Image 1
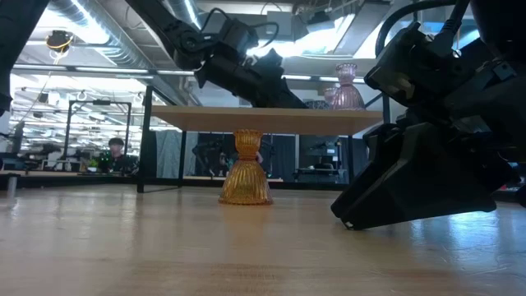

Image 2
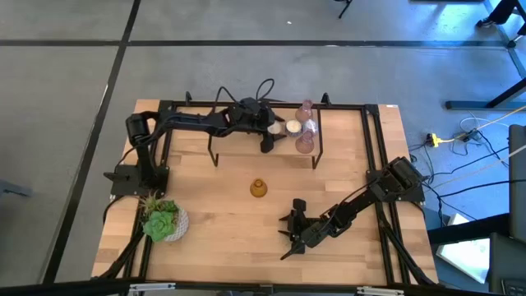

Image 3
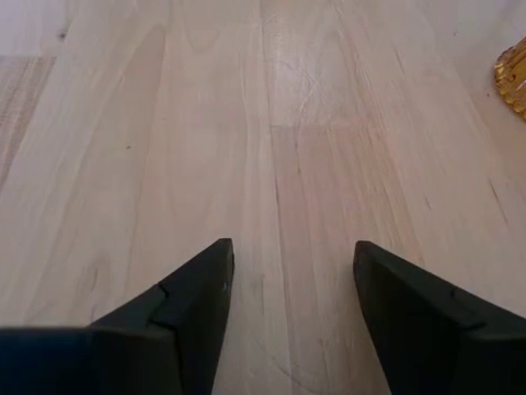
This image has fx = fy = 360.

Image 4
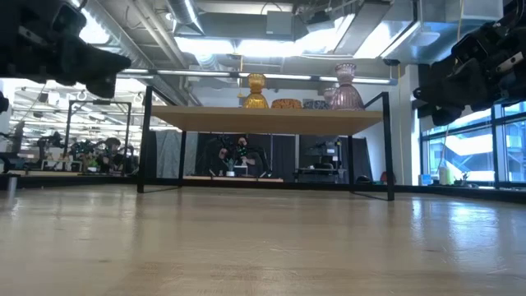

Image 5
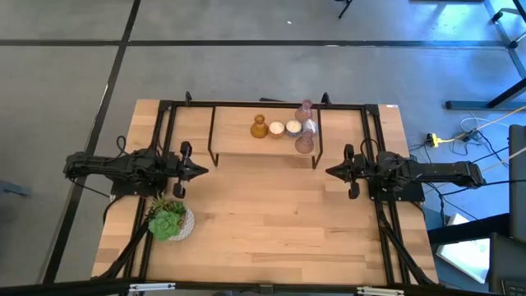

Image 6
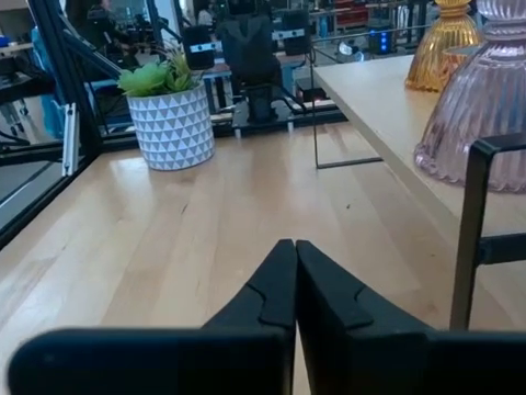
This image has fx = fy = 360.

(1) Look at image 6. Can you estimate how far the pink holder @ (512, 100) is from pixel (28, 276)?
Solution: 448 mm
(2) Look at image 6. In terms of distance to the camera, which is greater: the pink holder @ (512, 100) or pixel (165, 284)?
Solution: I'd go with pixel (165, 284).
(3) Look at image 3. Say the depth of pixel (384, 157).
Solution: Around 140 mm.
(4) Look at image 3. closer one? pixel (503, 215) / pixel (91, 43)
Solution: Pixel (503, 215) is closest.
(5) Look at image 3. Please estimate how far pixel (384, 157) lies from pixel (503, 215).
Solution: 47 mm
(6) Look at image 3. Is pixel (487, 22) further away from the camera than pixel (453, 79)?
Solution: yep
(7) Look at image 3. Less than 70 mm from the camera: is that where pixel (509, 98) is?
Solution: nope
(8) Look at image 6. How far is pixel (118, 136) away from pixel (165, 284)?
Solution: The distance is about 480 mm.
